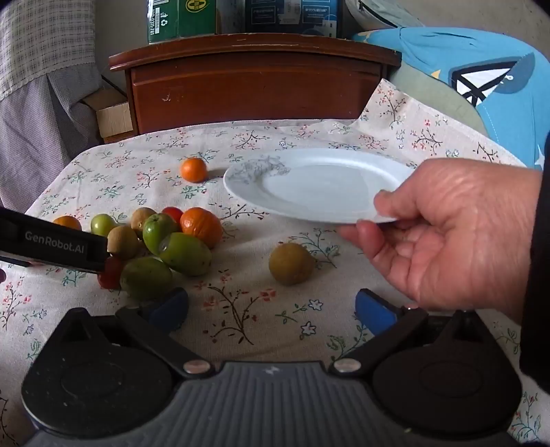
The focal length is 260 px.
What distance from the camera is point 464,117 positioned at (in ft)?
0.745

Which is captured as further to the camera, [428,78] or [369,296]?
[428,78]

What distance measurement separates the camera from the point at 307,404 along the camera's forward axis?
0.044 metres

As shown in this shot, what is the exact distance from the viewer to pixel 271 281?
166 mm

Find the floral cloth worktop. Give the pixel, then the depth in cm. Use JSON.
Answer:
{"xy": [241, 309], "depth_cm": 14.9}

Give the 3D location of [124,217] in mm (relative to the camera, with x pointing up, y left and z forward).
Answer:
(14, 147, 226)

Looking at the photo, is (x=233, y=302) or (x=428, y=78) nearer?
(x=233, y=302)

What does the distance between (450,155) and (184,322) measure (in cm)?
34.3

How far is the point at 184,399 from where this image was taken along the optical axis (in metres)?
0.044

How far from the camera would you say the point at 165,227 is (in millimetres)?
172

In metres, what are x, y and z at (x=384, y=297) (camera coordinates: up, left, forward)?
(-0.044, -0.075, 0.154)

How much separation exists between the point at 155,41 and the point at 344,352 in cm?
45.4

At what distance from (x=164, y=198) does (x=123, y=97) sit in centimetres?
65.1

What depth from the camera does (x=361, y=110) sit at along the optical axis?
40.8 centimetres

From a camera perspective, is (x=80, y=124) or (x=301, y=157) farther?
(x=80, y=124)

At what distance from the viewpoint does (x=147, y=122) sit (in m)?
0.377

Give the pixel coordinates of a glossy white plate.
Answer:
(309, 185)

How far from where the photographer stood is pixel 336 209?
209mm

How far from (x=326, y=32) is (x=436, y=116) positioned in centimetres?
37.4
